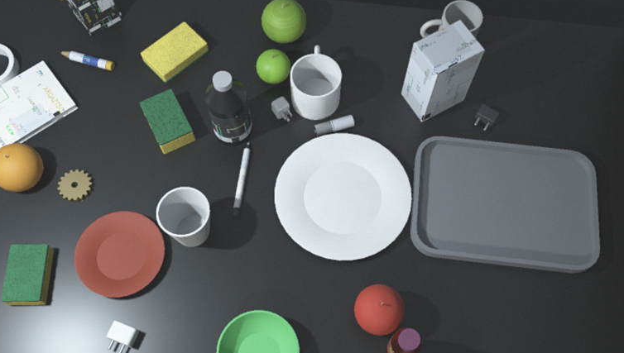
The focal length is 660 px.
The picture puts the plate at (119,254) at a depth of one thousand ninety-five millimetres.
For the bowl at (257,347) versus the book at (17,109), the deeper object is the book.
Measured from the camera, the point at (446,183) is one thousand one hundred forty-nine millimetres away.
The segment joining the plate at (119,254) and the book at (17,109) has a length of three hundred forty-two millimetres.
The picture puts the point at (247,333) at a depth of one thousand forty millimetres.
